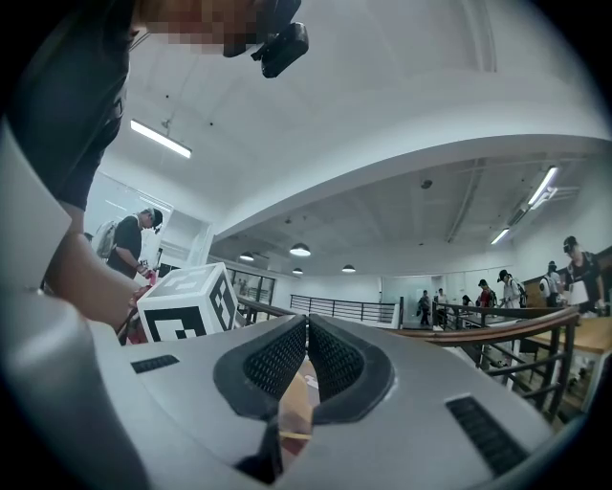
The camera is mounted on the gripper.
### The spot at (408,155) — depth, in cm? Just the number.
86.5

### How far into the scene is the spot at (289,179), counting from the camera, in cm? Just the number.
177.8

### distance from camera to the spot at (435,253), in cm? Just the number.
441.3

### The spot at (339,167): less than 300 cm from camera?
yes

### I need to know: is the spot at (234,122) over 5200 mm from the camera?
no

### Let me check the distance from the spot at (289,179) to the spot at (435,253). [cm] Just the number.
589.5

